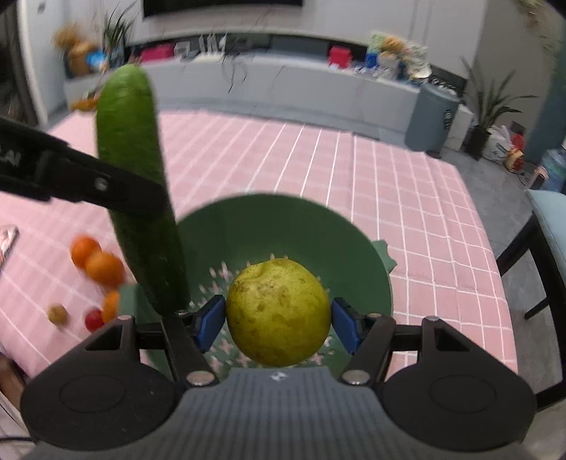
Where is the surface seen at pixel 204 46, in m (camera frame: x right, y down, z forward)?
(-0.536, -1.371, 1.477)

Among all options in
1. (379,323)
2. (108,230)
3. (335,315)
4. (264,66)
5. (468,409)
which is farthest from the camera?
(264,66)

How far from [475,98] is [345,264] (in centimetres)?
191.9

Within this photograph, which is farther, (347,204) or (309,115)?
(309,115)

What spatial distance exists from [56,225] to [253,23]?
5.851 feet

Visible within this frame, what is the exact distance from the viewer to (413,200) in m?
0.386

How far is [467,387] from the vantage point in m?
0.044

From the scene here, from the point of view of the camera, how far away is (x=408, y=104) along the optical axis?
1319 millimetres

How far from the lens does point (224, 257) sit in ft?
0.902

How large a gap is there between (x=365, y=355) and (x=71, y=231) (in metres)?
0.410

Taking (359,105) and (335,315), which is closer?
(335,315)

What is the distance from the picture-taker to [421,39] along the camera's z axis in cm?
116.8

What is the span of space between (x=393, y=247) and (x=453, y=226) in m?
0.136

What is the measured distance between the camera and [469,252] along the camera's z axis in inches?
12.61

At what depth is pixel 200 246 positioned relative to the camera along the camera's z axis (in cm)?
24.9

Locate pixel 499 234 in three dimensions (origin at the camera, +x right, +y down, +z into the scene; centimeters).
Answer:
(109.8, -2.2, 98.6)

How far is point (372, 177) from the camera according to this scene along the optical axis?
418 mm

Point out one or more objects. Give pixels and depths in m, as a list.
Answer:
- grey bin (431, 116): 1.150 m
- long grey cabinet (318, 85): 1.400 m
- desk (407, 197): 0.390 m
